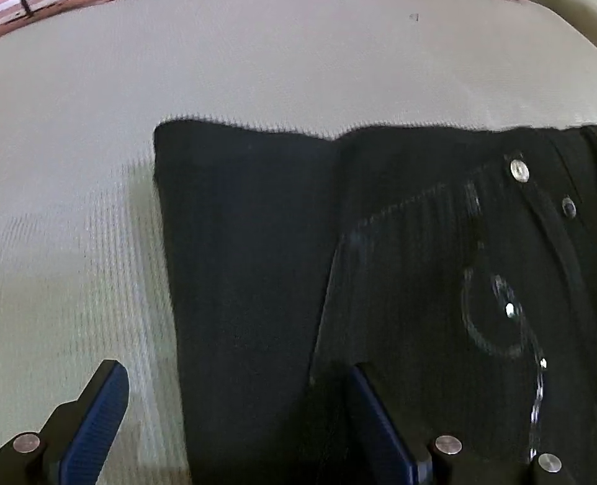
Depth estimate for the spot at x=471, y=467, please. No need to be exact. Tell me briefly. About 7 centimeters from the camera.
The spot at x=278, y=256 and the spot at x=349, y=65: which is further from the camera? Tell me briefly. The spot at x=349, y=65 is further.
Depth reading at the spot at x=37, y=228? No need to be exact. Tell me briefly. 17 centimeters.
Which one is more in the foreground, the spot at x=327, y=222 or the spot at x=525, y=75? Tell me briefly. It's the spot at x=327, y=222.
